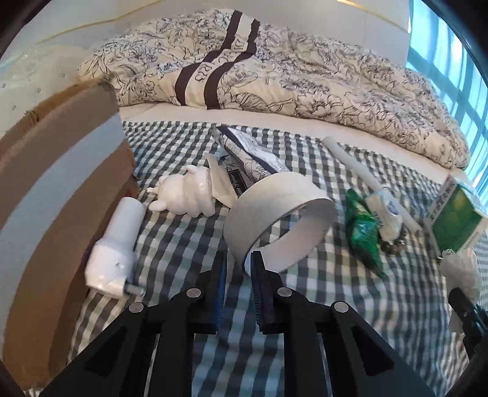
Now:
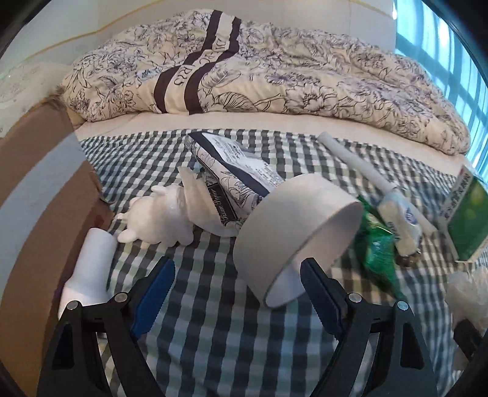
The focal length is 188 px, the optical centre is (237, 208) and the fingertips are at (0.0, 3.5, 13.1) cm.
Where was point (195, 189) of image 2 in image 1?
[218, 172]
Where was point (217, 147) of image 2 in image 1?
[240, 140]
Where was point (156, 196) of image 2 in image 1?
[186, 174]
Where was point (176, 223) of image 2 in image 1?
[202, 197]
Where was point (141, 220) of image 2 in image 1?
[171, 193]
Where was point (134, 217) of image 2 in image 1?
[165, 191]
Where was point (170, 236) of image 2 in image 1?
[196, 208]
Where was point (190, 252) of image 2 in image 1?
[212, 223]
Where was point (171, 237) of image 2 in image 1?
[196, 209]
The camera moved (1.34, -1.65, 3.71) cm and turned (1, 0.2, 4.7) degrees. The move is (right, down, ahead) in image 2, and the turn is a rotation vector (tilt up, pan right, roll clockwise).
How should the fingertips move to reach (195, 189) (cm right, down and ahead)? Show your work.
Same point in image 1: (218, 172)
Lens distortion: small
Corrected for the turn = (218, 172) rotated by (-1, -0.2, -4.7) degrees = (215, 177)
Parallax in x = 215 - 195 = 20 px
Pixels from centre = 215 - 237 = -22 px
Depth = (focal length · move right - pixels from centre · move ahead) / parallax = (188 · 1.34 - (-22) · 3.71) / 20 = (251.92 - (-81.62)) / 20 = 333.54 / 20 = 16.7 cm
Right of the camera = (x - centre x) · depth / focal length = (195 - 237) · 16.7 / 188 = -3.7 cm
Down from the camera = (y - centre y) · depth / focal length = (189 - 208) · 16.7 / 188 = -1.7 cm
Offset = (right, down, depth) - fingertips = (-3.7, -1.7, 16.7) - (0.0, 3.5, 13.1) = (-3.7, -5.2, 3.6) cm
Between the fingers? no
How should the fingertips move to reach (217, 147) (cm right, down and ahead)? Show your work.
Same point in image 1: (240, 140)
Lens distortion: small
Corrected for the turn = (240, 140) rotated by (-1, -0.2, -4.7) degrees = (234, 144)
Parallax in x = 234 - 217 = 17 px
Pixels from centre = 234 - 237 = -3 px
Depth = (focal length · move right - pixels from centre · move ahead) / parallax = (188 · 1.34 - (-3) · 3.71) / 17 = (251.92 - (-11.13)) / 17 = 263.05 / 17 = 15.5 cm
Right of the camera ≈ -1.7 cm
Down from the camera ≈ -5.3 cm
Offset = (right, down, depth) - fingertips = (-1.7, -5.3, 15.5) - (0.0, 3.5, 13.1) = (-1.7, -8.8, 2.4) cm
Between the fingers? no
